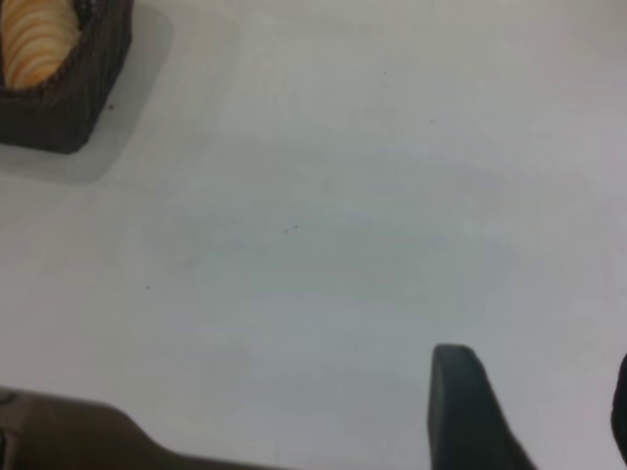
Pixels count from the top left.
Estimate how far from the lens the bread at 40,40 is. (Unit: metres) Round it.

0.49 m

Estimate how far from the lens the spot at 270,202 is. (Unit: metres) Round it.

0.48 m

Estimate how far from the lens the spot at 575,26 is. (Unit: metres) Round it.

0.58 m

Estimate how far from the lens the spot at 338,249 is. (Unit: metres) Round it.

0.46 m

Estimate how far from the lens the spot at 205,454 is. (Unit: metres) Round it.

0.40 m

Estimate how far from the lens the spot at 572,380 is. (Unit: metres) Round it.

0.42 m

